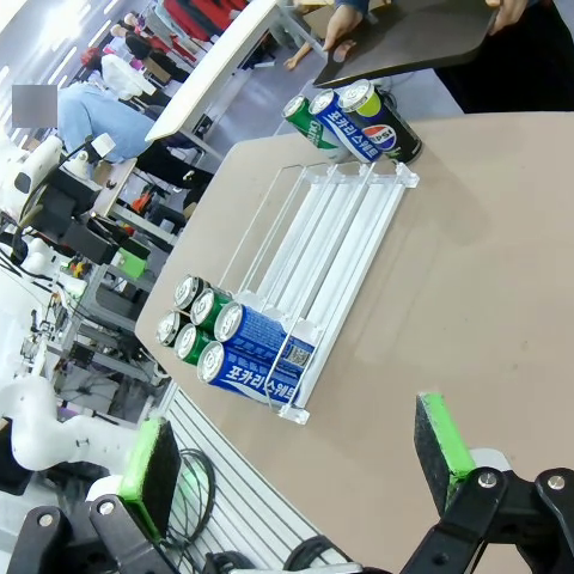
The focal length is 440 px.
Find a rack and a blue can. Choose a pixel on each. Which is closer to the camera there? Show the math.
Rack: pixel (304, 256), depth ~ 69.4 cm
Blue can: pixel (224, 367), depth ~ 49.1 cm
Depths: 49.1 < 69.4
Closer to the camera: blue can
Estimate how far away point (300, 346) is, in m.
0.556
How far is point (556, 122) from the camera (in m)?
0.474
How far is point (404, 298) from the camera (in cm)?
53.0
